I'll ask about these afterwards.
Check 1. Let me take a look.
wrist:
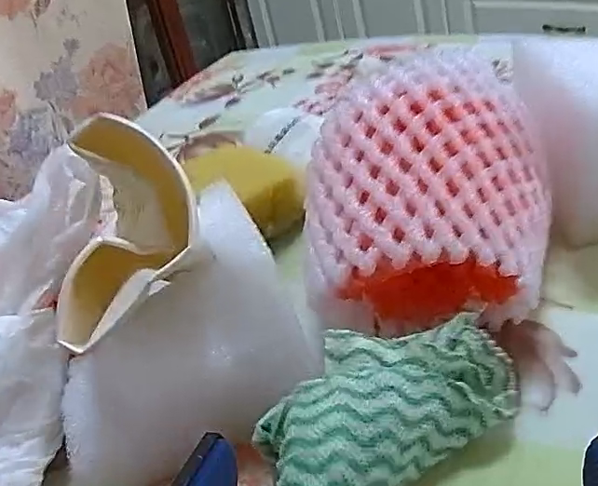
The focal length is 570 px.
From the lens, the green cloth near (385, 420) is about thirteen centimetres away.
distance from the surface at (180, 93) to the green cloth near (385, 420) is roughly forty-four centimetres
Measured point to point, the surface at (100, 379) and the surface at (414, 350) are nine centimetres apart.
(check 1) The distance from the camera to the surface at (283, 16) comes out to one hundred ninety-seven centimetres.
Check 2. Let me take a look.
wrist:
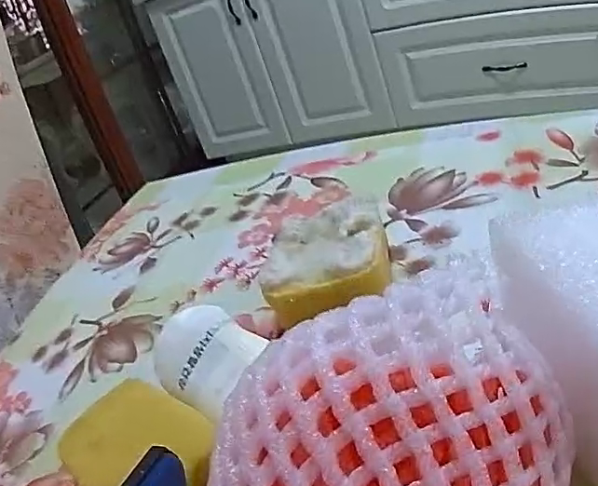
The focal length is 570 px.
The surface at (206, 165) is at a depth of two hundred twenty centimetres.
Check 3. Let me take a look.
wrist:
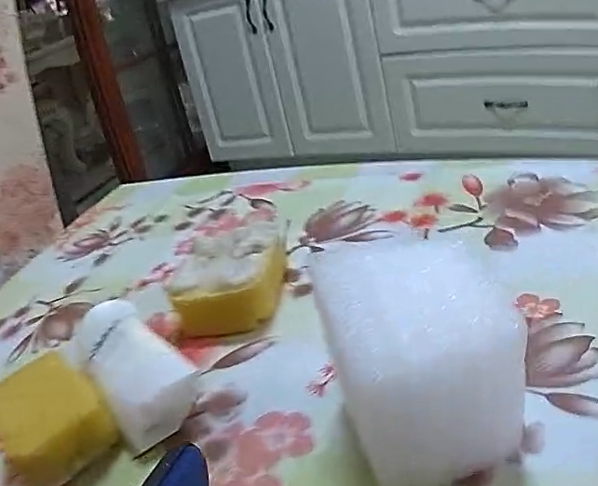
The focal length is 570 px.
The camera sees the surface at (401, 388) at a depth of fifteen centimetres.
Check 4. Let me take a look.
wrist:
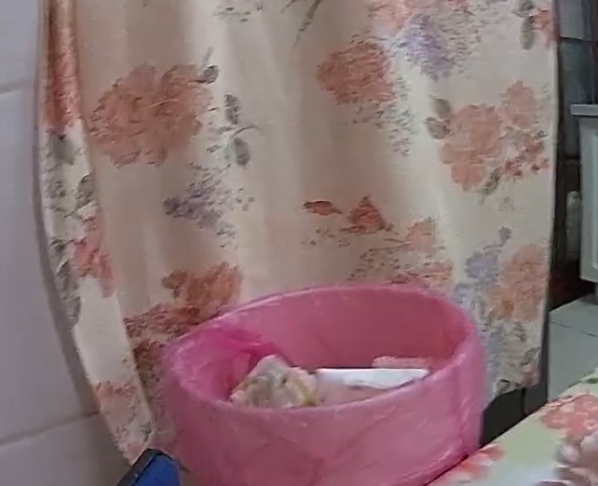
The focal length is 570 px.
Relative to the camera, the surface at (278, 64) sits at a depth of fifty-eight centimetres.
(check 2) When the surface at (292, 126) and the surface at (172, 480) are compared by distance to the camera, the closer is the surface at (172, 480).
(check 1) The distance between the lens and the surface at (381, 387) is fourteen centimetres.
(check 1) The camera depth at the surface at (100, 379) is fifteen centimetres.
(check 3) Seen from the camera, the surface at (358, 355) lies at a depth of fifteen centimetres.
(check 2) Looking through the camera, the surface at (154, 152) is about two hundred nineteen centimetres away.
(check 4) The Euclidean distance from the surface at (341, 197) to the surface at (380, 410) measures thirty-three centimetres.
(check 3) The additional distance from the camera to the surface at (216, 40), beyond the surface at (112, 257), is one hundred forty-eight centimetres.
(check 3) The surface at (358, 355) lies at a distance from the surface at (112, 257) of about thirty centimetres.
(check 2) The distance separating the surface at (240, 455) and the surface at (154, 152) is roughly two hundred eighteen centimetres.
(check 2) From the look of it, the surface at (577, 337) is twelve centimetres from the camera.
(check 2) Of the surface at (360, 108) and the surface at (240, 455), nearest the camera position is the surface at (240, 455).
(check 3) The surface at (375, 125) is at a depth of one hundred seventy-nine centimetres.
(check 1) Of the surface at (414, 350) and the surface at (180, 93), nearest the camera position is the surface at (414, 350).
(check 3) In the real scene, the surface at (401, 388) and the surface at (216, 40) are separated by one hundred ninety-two centimetres, point to point.
